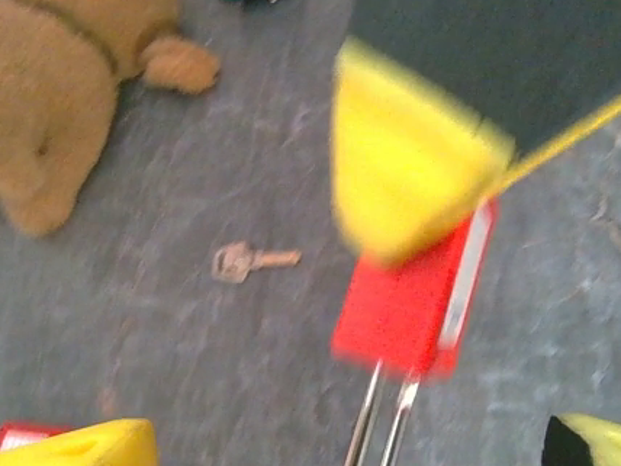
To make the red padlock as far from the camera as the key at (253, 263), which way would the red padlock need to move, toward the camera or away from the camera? Away from the camera
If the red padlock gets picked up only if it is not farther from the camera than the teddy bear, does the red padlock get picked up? Yes
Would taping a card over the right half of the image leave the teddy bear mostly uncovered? Yes
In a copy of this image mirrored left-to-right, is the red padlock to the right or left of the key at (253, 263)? Left
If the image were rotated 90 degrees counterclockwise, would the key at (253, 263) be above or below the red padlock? Below
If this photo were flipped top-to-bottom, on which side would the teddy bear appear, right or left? Left
